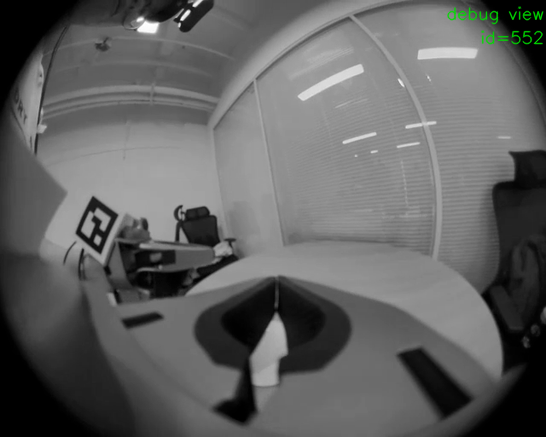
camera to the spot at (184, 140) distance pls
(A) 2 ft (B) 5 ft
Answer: (B) 5 ft
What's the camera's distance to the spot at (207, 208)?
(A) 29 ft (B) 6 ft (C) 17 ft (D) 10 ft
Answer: (B) 6 ft
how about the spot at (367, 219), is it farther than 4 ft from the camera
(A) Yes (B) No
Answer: (B) No
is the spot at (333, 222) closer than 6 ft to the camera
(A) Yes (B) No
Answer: (A) Yes
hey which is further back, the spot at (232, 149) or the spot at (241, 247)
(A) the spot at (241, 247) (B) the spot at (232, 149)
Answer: (A) the spot at (241, 247)
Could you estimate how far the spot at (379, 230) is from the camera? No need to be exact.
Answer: 2 ft.
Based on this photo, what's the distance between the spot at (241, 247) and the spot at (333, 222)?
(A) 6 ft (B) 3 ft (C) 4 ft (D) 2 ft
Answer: (C) 4 ft
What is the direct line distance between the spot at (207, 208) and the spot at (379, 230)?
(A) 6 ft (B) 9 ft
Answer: (A) 6 ft
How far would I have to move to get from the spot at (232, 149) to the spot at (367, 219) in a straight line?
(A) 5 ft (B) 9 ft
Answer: (A) 5 ft
